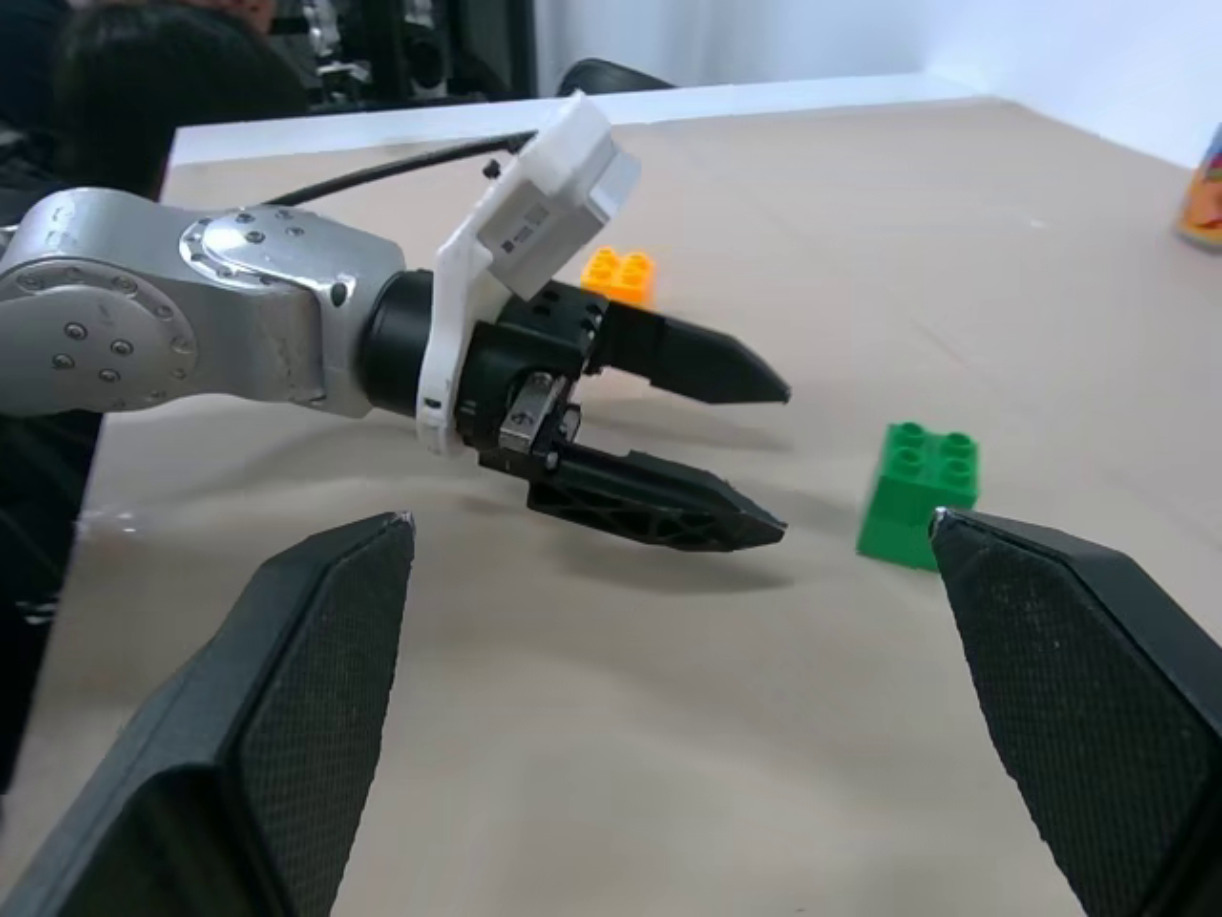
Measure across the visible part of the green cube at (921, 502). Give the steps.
True span ≈ 4.6 cm
Edge pixels: (904, 567), (940, 434)
Apparent span = √((940 − 904)² + (567 − 434)²) = 138 px
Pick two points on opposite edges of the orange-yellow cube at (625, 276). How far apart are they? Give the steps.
True span ≈ 3.5 cm
Edge pixels: (583, 272), (653, 280)
Apparent span = √((653 − 583)² + (280 − 272)²) = 70 px
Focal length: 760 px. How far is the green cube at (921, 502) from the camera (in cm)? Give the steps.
Depth = focal length × true span ÷ apparent span = 760 × 4.6 ÷ 138 = 25.3 cm
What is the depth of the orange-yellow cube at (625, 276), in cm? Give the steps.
Depth = focal length × true span ÷ apparent span = 760 × 3.5 ÷ 70 = 38.0 cm
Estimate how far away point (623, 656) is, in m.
0.216
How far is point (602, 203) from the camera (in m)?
0.195
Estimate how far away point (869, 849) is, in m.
0.172
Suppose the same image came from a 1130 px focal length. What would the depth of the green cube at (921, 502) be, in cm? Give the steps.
Depth = focal length × true span ÷ apparent span = 1130 × 4.6 ÷ 138 = 37.7 cm
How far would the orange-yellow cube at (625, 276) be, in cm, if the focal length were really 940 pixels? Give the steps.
Depth = focal length × true span ÷ apparent span = 940 × 3.5 ÷ 70 = 47.0 cm
